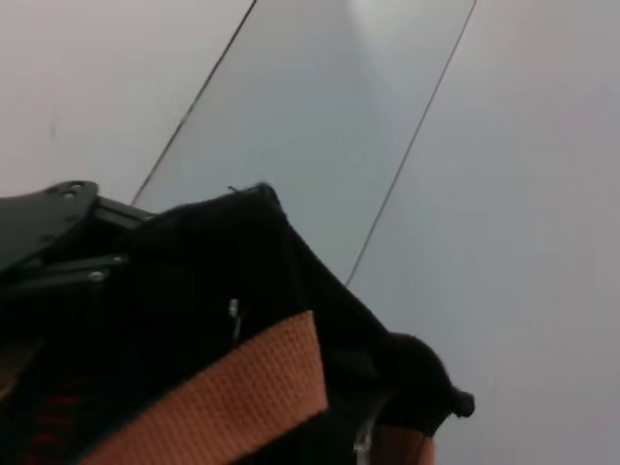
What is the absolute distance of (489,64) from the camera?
72.8 centimetres

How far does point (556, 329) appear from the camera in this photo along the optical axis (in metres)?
0.579

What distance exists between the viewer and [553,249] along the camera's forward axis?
61.0 cm

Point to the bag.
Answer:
[214, 292]

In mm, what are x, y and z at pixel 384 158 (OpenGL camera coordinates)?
(84, 94, -732)

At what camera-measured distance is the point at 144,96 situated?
859 millimetres

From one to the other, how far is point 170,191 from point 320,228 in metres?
0.259

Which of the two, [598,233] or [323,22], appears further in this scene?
[323,22]

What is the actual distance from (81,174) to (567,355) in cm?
64.5

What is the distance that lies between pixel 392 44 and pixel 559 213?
331 millimetres

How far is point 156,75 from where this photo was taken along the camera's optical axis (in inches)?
34.00

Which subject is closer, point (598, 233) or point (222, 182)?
point (598, 233)

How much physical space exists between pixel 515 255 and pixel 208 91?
0.529 m

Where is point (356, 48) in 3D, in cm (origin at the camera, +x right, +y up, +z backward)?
(5.5, 25.7, -81.9)

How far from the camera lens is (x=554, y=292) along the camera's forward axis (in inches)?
23.34

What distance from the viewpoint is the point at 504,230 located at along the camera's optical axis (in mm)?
634

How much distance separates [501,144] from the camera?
677 millimetres
